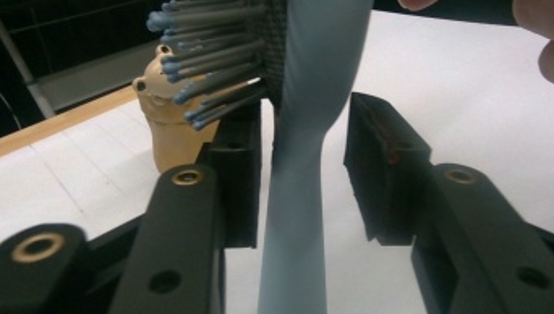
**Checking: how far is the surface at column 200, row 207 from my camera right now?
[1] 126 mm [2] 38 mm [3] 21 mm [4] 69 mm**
[4]

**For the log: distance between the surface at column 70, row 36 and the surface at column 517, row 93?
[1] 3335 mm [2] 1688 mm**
[2]

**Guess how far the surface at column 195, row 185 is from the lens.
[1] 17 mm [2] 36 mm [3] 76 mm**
[3]

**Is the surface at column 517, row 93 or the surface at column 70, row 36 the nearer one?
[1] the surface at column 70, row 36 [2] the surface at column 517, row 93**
[2]

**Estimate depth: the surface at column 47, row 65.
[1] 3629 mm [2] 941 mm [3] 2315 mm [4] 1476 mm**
[4]

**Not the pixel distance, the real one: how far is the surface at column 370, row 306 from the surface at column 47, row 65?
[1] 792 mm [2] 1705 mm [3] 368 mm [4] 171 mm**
[2]

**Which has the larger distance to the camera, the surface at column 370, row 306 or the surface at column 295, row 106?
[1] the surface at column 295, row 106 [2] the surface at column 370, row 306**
[2]

